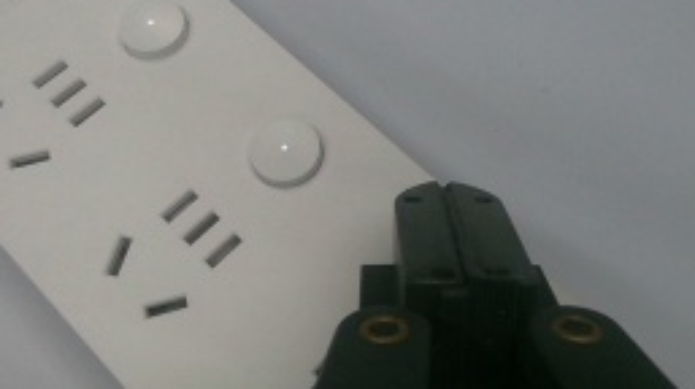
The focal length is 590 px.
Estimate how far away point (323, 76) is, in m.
0.158
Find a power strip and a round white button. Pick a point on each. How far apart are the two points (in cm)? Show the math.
Power strip: at (182, 185), depth ≈ 11.4 cm
Round white button: at (285, 155), depth ≈ 11.5 cm
Difference across the image ≈ 2.0 cm
Depth difference = 11.5 − 11.4 = 0.1 cm
Total distance = √(difference across the image² + depth difference²) = √(2.0² + 0.1²) = 2.0 cm
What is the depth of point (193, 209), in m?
0.112
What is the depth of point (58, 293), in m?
0.106
